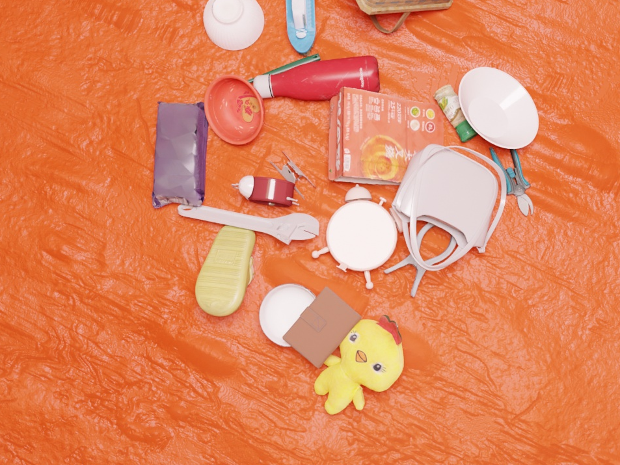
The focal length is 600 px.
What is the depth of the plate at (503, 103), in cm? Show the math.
Opposite edges: (498, 69), (498, 146)
Real size across the line of sight ~ 14.5 cm
Size in the image = 146 - 69 = 77 px
Distance from the camera = focal length * real size / size in the image = 600 * 14.5 / 77 = 113.0 cm
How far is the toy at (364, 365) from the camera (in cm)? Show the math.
Opposite edges: (397, 326), (326, 411)
Real size across the line of sight ~ 20.0 cm
Size in the image = sqrt((397 - 326)**2 + (411 - 326)**2) = 111 px
Distance from the camera = focal length * real size / size in the image = 600 * 20.0 / 111 = 108.1 cm
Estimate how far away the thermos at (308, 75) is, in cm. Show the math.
Opposite edges: (255, 88), (378, 73)
Real size across the line of sight ~ 23.6 cm
Size in the image = sqrt((378 - 255)**2 + (88 - 73)**2) = 124 px
Distance from the camera = focal length * real size / size in the image = 600 * 23.6 / 124 = 114.2 cm
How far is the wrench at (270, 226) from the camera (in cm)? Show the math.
Opposite edges: (180, 215), (319, 225)
Real size across the line of sight ~ 26.2 cm
Size in the image = sqrt((319 - 180)**2 + (225 - 215)**2) = 139 px
Distance from the camera = focal length * real size / size in the image = 600 * 26.2 / 139 = 113.1 cm
